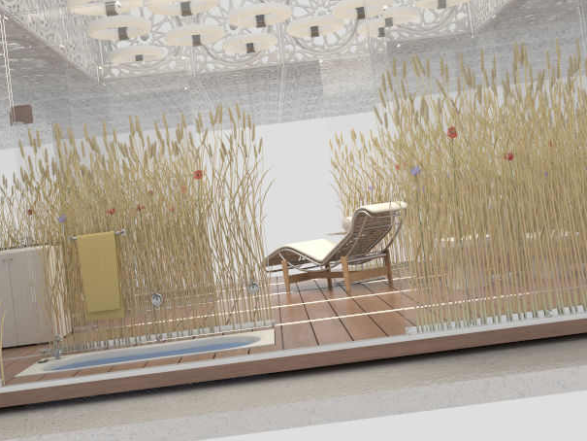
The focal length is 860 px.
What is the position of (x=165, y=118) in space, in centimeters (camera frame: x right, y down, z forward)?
(-98, -78, 651)

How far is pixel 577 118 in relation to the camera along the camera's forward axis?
534 centimetres

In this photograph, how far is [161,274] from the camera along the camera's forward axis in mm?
6524

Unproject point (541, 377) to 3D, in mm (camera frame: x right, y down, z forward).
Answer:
(1331, 838, 4664)

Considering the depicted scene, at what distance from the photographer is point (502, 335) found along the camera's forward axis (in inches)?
211

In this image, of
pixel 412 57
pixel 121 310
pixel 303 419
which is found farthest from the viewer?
pixel 121 310

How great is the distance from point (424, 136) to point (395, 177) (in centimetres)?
31

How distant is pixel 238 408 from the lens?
183 inches

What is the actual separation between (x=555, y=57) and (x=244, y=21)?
198 inches

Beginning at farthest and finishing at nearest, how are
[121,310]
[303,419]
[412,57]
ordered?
[121,310]
[412,57]
[303,419]

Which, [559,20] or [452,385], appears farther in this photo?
[559,20]

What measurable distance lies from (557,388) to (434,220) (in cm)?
124

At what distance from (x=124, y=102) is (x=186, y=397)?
2477mm

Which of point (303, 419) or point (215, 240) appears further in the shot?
point (215, 240)

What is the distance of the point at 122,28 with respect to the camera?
6.50 meters

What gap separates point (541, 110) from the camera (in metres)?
5.33

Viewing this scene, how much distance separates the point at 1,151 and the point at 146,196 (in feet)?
6.47

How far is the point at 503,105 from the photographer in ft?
17.5

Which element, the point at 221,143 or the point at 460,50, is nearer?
the point at 460,50

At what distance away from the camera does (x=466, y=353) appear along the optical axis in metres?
5.43

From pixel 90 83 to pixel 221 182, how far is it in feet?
4.10

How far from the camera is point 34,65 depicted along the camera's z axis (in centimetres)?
648

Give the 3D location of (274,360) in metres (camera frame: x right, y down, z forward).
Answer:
(-0.12, 0.86, 5.32)
